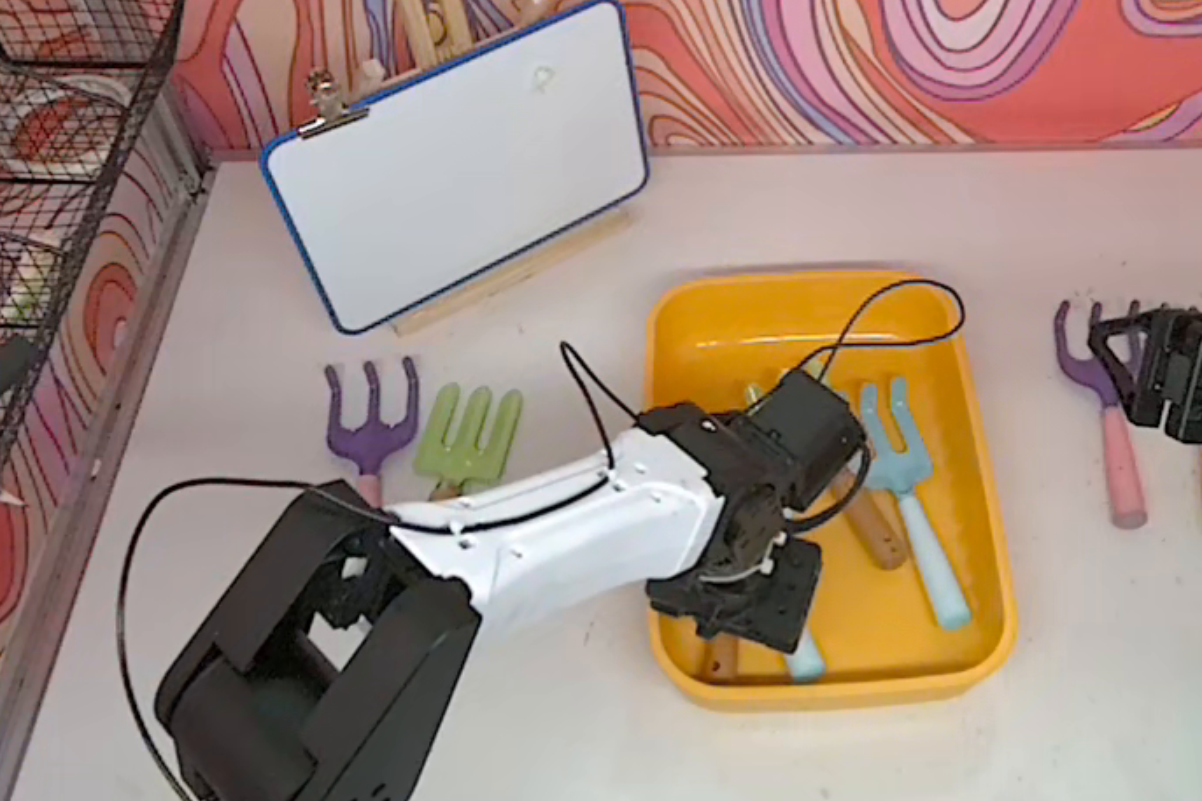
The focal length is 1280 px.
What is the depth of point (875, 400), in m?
1.02
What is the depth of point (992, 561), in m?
0.89
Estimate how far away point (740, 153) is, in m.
1.26
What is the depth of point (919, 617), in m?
0.93
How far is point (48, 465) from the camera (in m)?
1.03
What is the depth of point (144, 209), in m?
1.21
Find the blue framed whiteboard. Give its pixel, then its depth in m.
(374, 197), 0.928 m
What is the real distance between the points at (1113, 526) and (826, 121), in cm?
48.2
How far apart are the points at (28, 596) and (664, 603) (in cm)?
53.9
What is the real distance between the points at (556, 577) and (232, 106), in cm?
83.2
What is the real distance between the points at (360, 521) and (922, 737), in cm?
51.1
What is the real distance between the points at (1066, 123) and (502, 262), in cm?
55.7
